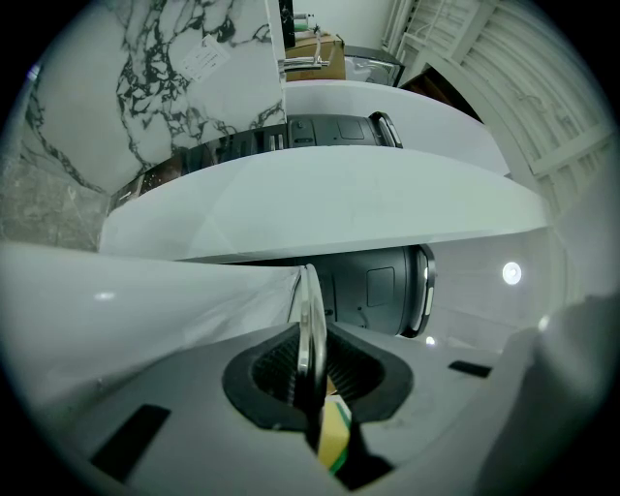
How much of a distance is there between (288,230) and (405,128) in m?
1.341

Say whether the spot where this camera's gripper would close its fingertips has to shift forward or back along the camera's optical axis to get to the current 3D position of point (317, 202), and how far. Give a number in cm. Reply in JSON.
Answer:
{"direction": "forward", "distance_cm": 15.0}

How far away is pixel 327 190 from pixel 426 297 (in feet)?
1.950

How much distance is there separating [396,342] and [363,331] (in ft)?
0.080

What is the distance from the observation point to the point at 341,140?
2.038ft

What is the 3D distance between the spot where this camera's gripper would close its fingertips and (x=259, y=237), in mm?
190

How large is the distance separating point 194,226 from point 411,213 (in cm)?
44.7

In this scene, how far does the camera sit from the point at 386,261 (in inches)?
21.51

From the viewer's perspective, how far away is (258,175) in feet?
0.881

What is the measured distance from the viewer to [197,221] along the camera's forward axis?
0.847 ft

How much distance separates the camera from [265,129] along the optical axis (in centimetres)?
61.7

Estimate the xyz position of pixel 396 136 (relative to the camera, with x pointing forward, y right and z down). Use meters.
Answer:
(0.566, 0.432, -0.568)

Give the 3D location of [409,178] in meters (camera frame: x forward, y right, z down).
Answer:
(0.265, 0.214, -0.152)

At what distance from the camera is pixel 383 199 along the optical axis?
0.260 meters

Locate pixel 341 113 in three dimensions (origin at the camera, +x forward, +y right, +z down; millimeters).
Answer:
(654, 175, -775)

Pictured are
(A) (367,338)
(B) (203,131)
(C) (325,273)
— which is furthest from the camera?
(C) (325,273)

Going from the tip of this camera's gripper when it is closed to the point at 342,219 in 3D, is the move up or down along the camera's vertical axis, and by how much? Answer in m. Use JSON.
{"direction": "up", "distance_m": 0.105}

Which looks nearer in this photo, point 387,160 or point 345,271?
point 387,160

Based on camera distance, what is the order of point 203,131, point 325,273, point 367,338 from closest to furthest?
1. point 367,338
2. point 203,131
3. point 325,273

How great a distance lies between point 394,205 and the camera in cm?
25.8

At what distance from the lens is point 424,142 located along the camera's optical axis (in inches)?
33.21

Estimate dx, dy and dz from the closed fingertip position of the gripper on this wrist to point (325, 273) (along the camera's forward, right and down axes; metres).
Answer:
(0.431, 0.048, 0.042)

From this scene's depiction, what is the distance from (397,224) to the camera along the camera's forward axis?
0.254 m

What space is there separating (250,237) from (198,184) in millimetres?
194

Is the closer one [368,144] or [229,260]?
[229,260]

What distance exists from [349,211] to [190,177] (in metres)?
0.373
